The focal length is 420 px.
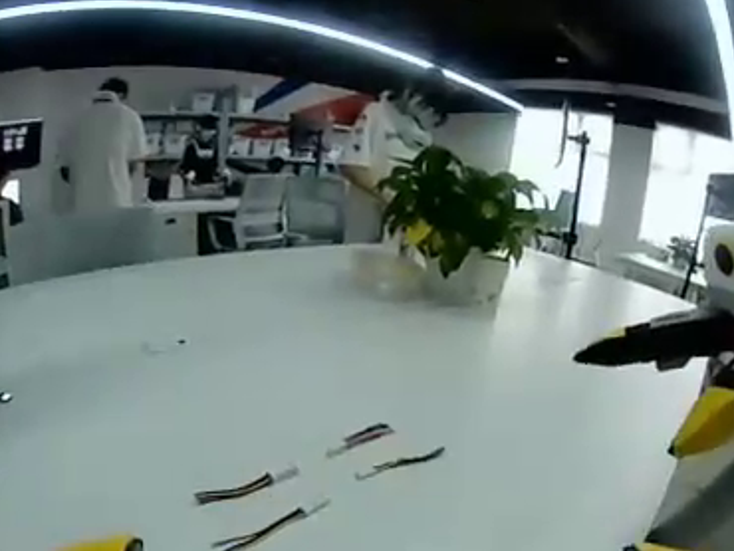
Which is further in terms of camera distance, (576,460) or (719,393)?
(576,460)

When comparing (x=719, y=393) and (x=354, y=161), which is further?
(x=354, y=161)

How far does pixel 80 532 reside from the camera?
0.706ft

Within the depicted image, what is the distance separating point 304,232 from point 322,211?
22.7cm

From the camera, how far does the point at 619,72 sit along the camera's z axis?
3955 millimetres

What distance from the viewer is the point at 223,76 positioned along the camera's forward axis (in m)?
5.693

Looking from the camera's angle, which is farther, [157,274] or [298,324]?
[157,274]

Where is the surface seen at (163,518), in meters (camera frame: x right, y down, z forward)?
(-0.160, 0.175, 0.252)

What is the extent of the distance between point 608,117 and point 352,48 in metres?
3.673

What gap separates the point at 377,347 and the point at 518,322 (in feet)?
1.147

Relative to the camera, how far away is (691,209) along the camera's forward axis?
4053mm

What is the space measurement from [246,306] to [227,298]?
74 mm

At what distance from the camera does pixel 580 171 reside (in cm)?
209.1

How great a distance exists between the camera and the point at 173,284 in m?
0.869

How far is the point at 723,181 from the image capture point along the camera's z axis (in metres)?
2.076

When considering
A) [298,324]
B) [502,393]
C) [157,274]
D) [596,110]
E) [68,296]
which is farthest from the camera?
[596,110]

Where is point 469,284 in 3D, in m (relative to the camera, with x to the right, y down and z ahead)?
(0.208, 0.015, 0.842)

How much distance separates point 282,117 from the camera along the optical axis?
6.187 meters

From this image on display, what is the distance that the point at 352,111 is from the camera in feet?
20.972

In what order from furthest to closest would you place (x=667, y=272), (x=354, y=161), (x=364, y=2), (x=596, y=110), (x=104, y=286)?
(x=596, y=110)
(x=364, y=2)
(x=667, y=272)
(x=354, y=161)
(x=104, y=286)

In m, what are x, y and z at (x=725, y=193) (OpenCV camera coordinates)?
(2.383, -0.709, 2.038)

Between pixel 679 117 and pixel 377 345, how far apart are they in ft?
18.888

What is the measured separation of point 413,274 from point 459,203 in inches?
7.07
